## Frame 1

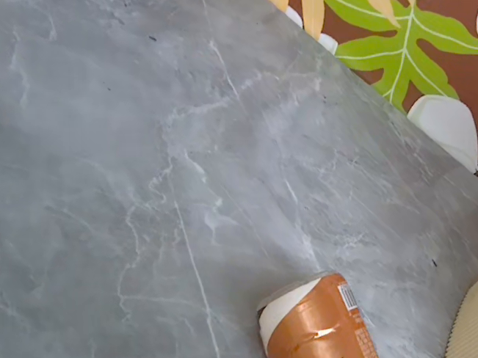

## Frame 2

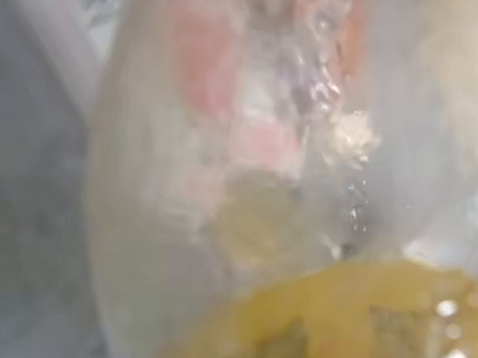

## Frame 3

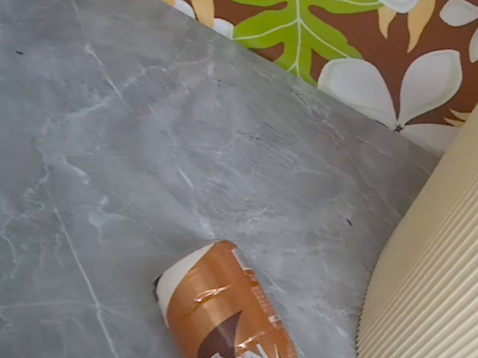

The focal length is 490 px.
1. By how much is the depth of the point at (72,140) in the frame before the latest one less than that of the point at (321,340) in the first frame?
0.050 m.
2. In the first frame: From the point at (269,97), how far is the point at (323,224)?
0.125 m.
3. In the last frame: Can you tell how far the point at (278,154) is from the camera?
0.477 m.
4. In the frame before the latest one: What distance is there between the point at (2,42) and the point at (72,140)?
0.035 m.
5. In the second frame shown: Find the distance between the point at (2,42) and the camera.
0.196 m.
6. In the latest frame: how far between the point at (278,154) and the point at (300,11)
0.182 m.
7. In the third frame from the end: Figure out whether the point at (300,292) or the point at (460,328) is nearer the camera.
The point at (300,292).
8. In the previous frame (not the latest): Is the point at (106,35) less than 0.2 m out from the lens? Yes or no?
Yes.
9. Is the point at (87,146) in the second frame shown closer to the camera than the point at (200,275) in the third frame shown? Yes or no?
Yes.
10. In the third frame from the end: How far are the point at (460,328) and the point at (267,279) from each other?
0.163 m.
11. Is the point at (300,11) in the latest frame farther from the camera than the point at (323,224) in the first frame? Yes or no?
Yes.
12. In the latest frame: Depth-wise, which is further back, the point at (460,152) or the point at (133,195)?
The point at (133,195).
